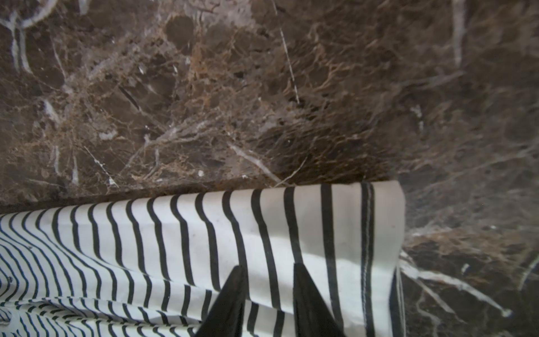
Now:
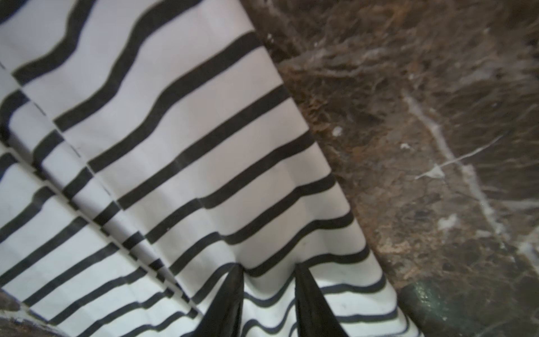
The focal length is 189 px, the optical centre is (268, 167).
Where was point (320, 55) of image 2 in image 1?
[174, 131]
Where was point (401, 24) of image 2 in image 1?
[210, 105]
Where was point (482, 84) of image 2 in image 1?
[274, 130]
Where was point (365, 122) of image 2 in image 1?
[214, 165]
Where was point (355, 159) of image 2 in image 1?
[218, 189]
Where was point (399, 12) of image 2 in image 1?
[206, 99]
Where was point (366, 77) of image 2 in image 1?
[204, 139]
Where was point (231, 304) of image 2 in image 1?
on the gripper
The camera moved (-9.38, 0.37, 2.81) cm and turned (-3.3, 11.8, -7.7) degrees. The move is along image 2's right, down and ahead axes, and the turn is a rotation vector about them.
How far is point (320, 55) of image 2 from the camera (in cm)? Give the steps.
Same point in image 1: (174, 131)
Lens distortion: small, but non-square pixels can throw off triangulation
Depth ≈ 7.0 cm
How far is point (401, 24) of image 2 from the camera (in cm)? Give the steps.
Same point in image 1: (210, 105)
Lens distortion: small, but non-square pixels can throw off triangulation
Depth ≈ 6.5 cm
